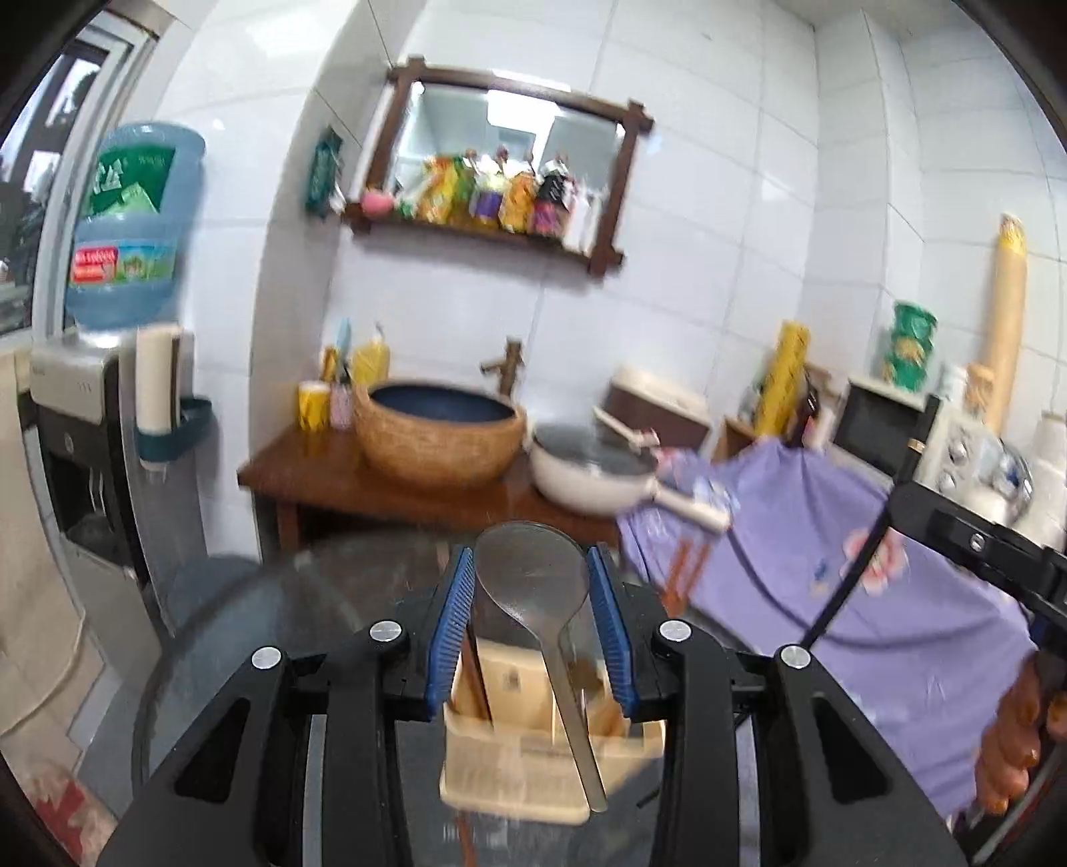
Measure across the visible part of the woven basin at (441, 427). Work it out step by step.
Actual size ~ 35.7 cm
Edges: (353, 428), (523, 442)
Apparent size = sqrt((523 - 353)**2 + (442 - 428)**2) = 171 px
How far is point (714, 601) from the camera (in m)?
0.722
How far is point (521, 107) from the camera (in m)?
0.878
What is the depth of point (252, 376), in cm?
68.7
